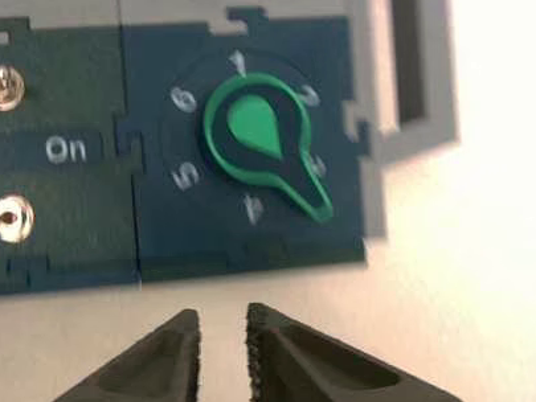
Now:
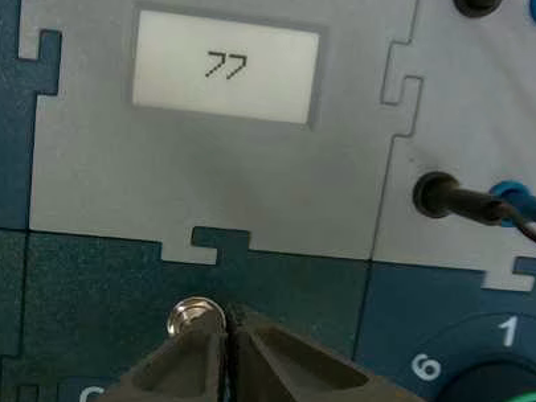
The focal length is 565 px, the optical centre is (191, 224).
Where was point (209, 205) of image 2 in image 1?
out of view
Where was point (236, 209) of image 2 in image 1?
[15, 2]
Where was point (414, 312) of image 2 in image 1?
[163, 59]
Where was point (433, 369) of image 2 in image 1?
[188, 98]
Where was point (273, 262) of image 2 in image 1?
[50, 36]
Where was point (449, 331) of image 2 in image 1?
[193, 69]
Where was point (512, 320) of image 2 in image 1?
[237, 53]
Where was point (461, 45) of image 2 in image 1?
out of view
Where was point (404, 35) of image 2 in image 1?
out of view
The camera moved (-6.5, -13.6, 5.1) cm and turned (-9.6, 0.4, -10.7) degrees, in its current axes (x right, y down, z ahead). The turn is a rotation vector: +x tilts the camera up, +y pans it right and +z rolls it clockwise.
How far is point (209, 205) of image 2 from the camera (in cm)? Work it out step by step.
Match in image 1: out of view, so can't triangulate
Depth by eye ≈ 15.9 cm
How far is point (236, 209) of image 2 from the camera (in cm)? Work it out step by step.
Match in image 1: (15, 2)
Lens distortion: small
With the camera's turn undone = (15, 2) rotated by (9.6, -0.4, 10.7) degrees = (52, -150)
Shift in y = -150 - 209 = -359 px
Pixels from centre = -150 - 224 = -374 px
Depth = (focal length * move down - pixels from centre * move ahead) / shift = (565 * (-13.6) - (-374) * 5.1) / (-359) = (-7684 - (-1907.4)) / (-359) = -5776.6 / (-359) = 16.1 cm
